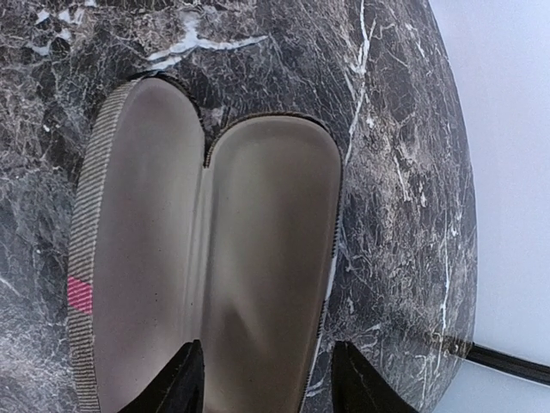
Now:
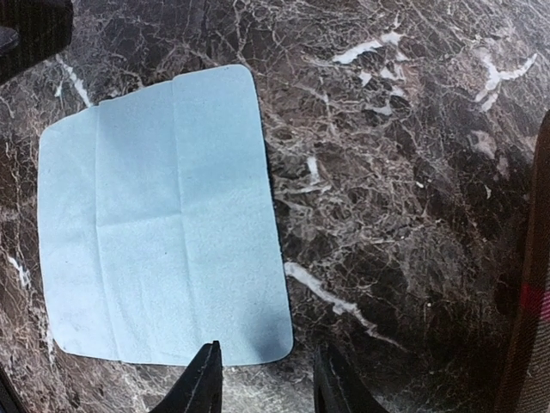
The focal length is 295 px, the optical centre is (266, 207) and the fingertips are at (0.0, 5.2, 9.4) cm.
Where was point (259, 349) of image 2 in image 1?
out of view
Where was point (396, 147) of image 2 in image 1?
[36, 88]
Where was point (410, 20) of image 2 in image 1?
out of view
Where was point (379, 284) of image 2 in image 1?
out of view
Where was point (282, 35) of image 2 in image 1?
out of view
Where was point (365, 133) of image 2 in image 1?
[14, 70]
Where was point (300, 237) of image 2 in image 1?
out of view
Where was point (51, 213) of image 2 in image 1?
out of view
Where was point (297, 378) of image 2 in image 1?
out of view
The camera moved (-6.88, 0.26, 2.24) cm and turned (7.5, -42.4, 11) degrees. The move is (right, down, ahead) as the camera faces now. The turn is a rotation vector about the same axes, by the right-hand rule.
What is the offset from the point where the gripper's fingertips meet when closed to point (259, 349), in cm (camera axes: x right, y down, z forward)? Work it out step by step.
Same point in image 1: out of view, so can't triangulate
Estimated depth ≈ 11.4 cm
Right of the camera ≈ -0.3 cm
Down from the camera ≈ 6.0 cm
Offset = (right, down, depth) - fingertips = (-0.3, 6.0, 11.4) - (0.0, 5.2, 9.4) = (-0.3, 0.8, 2.0) cm
Would the fingertips close on that exact spot? no
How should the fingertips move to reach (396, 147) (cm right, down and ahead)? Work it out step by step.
Same point in image 1: (36, 88)
Lens distortion: too large to triangulate
Estimated depth ≈ 11.4 cm
Right of the camera ≈ 5.4 cm
Down from the camera ≈ -2.5 cm
Offset = (right, down, depth) - fingertips = (5.4, -2.5, 11.4) - (0.0, 5.2, 9.4) = (5.4, -7.7, 2.0) cm
Would the fingertips close on that exact spot? no
